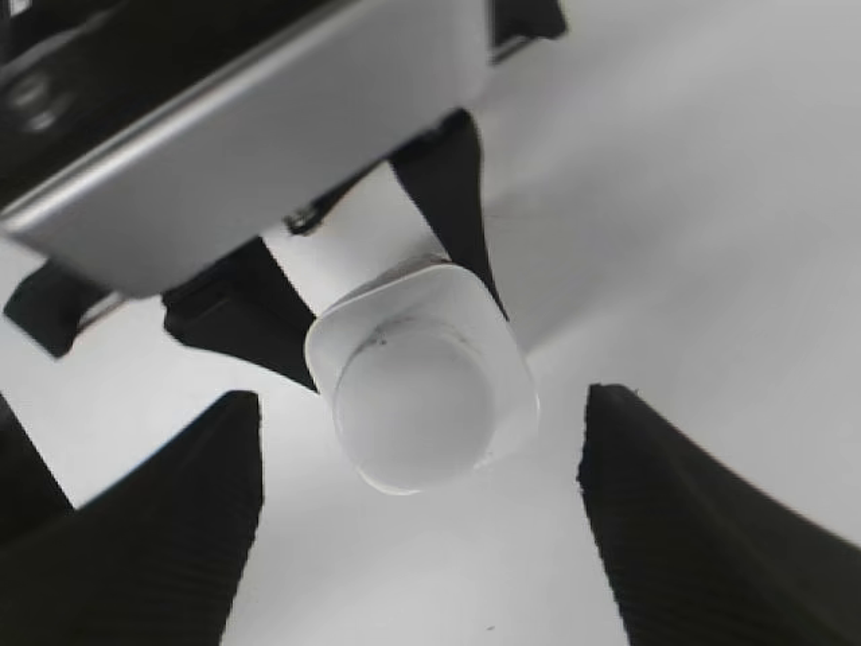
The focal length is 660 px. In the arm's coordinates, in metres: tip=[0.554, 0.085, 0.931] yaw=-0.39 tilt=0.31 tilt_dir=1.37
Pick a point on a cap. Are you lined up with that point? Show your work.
Cap: pixel (410, 411)
Spot straight below the gripper: (433, 386)
Gap right in the picture ≈ -0.005 m
Gap up in the picture ≈ -0.005 m
Picture right, in the arm's axes = (cos(yaw), sin(yaw)) = (cos(-0.39), sin(-0.39)) = (0.925, -0.380)
Picture up, in the arm's axes = (-sin(yaw), cos(yaw)) = (0.380, 0.925)
Move = gap right × picture right + gap up × picture up = -0.005 × (0.925, -0.380) + (-0.005) × (0.380, 0.925) = (-0.007, -0.003) m
Goal = tip + move = (0.554, 0.085) + (-0.007, -0.003) = (0.547, 0.082) m
Distance to move = √((-0.007)² + (-0.003)²) = 0.008 m
Lined up (within 0.02 m)? 0.008 < 0.02, so yes
